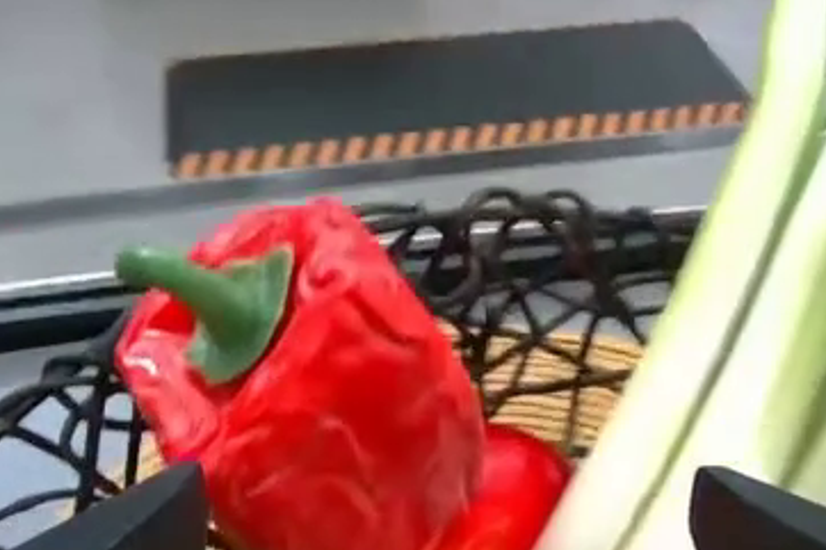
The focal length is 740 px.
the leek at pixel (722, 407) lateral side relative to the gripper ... right
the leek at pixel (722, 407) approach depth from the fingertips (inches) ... 2.1
